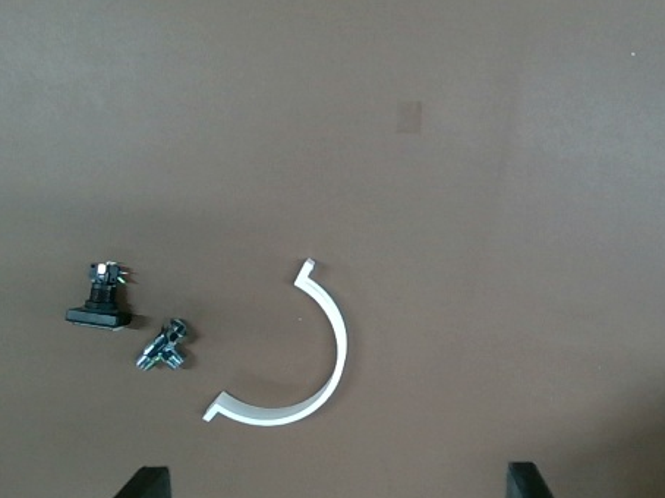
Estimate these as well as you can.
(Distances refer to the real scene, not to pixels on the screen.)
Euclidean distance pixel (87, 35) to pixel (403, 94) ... 29.9 cm
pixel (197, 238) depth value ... 57.0 cm
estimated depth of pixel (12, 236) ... 58.7 cm
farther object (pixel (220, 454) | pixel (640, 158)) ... pixel (220, 454)
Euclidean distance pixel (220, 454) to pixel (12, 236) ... 30.4 cm
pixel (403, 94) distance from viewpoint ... 52.9 cm
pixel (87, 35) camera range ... 54.9 cm
